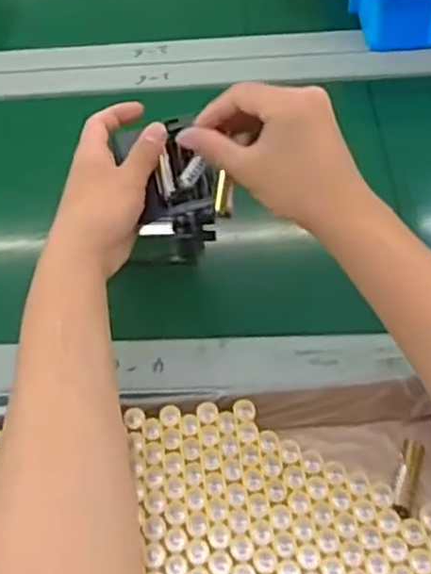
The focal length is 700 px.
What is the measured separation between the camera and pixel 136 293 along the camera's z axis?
2.412ft

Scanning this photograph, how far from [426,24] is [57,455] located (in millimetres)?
582

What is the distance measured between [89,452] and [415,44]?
0.57 m

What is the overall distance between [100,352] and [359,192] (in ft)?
0.66

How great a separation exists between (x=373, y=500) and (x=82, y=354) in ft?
0.63

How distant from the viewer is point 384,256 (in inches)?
18.45

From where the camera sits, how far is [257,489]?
469mm

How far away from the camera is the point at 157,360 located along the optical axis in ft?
1.89

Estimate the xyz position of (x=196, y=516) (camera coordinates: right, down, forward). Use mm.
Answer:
(-13, 130, 462)

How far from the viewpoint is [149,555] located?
1.482 feet

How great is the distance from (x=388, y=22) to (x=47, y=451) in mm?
573

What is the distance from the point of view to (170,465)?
47.8cm

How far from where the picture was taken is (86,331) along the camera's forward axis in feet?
1.55

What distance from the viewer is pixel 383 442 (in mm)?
530

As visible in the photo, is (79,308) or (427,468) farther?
(427,468)

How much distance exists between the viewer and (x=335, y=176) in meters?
0.47

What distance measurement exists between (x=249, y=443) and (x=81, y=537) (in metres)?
0.13

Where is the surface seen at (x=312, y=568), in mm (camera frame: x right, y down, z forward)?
(52, 150, 446)

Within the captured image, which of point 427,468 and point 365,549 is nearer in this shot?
point 365,549

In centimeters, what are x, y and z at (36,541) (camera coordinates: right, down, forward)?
(-9.1, 12.2, 38.7)
